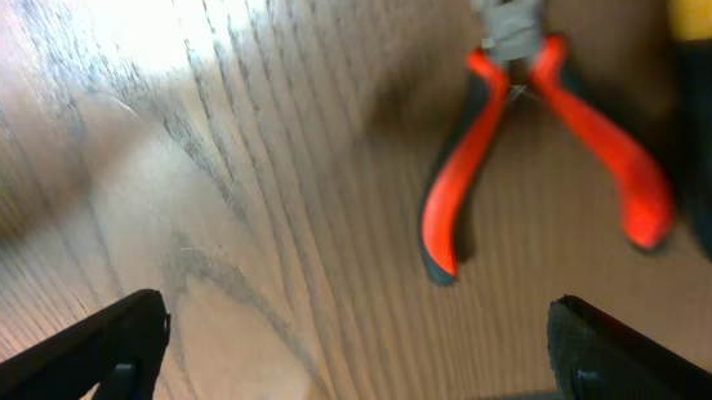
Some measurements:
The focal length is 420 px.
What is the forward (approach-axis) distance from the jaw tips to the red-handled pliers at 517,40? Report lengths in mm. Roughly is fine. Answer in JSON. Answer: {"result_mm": 45}
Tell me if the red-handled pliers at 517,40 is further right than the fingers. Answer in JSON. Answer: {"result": true}
